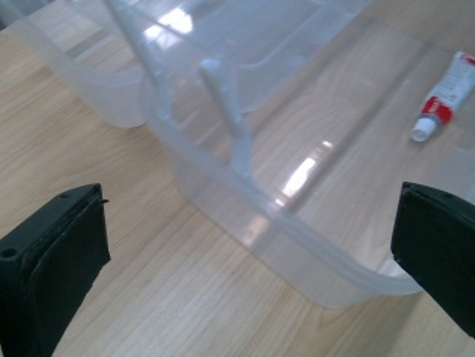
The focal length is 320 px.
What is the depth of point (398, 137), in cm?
28.6
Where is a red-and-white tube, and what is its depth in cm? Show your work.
Position in the image: (447, 92)
Edges: (433, 89), (458, 108)
Span in pixels = sqrt((458 - 433)**2 + (108 - 89)**2) = 31 px
Actual span ~ 2.7 cm
Distance = focal length * actual span / span in pixels = 320 * 2.7 / 31 = 27.9 cm
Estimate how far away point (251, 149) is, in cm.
28.7
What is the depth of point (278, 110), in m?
0.309
